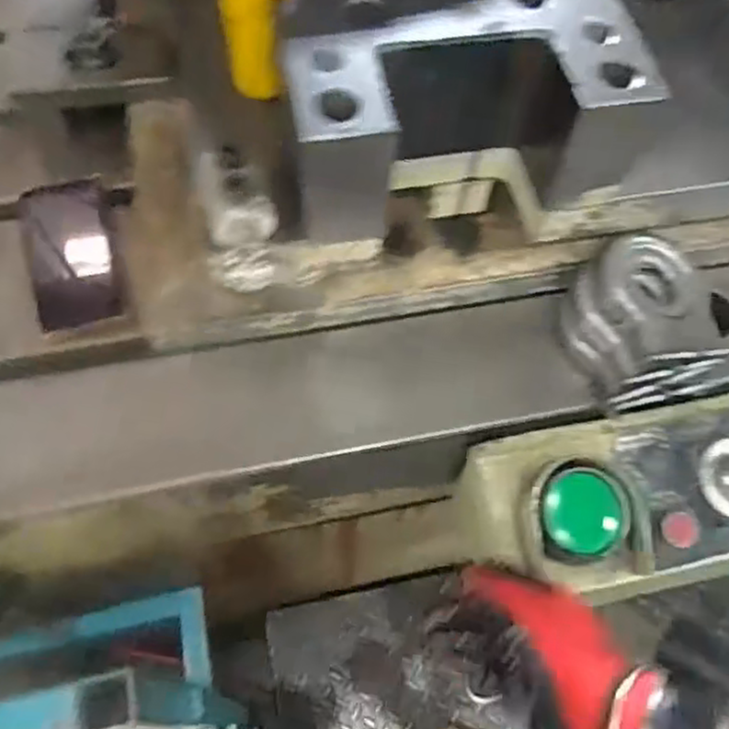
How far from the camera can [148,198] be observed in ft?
2.072

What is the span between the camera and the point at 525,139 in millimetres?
526

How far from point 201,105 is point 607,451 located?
43.3 cm

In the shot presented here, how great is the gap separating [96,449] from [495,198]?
407 millimetres

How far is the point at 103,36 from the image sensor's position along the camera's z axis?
673mm

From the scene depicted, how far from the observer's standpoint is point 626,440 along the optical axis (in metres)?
0.610

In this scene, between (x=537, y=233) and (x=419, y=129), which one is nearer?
(x=419, y=129)

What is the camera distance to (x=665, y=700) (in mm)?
363

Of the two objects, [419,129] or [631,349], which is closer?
[419,129]

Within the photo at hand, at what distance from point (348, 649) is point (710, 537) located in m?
0.793

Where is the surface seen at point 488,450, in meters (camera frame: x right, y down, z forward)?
(0.104, 0.072, 0.597)

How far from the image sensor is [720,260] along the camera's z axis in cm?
68.2

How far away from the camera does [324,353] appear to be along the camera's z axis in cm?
66.4

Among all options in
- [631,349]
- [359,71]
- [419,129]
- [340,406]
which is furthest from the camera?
[340,406]

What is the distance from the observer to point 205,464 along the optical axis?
0.625 m

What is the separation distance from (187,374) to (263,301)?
94mm

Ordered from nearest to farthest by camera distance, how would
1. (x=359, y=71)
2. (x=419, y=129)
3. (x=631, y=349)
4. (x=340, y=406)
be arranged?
(x=359, y=71) → (x=419, y=129) → (x=631, y=349) → (x=340, y=406)

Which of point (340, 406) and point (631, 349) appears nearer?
point (631, 349)

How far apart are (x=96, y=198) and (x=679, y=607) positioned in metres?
1.176

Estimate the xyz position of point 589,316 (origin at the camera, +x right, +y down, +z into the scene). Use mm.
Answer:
(184, -39, 581)

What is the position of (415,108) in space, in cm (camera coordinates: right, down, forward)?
(3.6, -17.8, 49.7)

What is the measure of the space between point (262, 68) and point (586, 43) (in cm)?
22.4

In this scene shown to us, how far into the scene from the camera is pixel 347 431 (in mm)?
678
